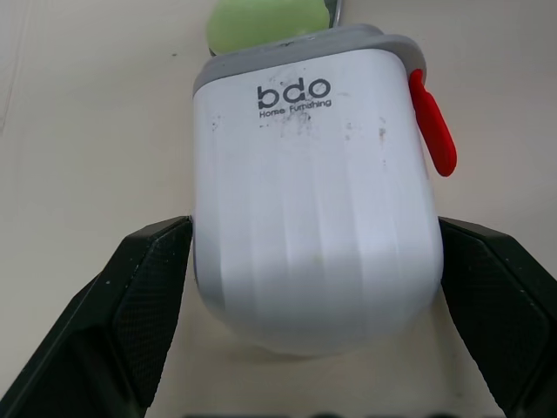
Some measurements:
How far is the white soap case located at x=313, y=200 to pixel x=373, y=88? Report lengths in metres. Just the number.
0.034
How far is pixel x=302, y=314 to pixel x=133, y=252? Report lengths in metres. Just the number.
0.037
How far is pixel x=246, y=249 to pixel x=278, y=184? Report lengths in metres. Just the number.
0.017
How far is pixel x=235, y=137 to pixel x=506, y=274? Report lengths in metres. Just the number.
0.067
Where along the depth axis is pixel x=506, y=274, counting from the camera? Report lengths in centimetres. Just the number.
6.4
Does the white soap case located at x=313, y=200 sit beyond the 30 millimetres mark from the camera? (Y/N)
Y
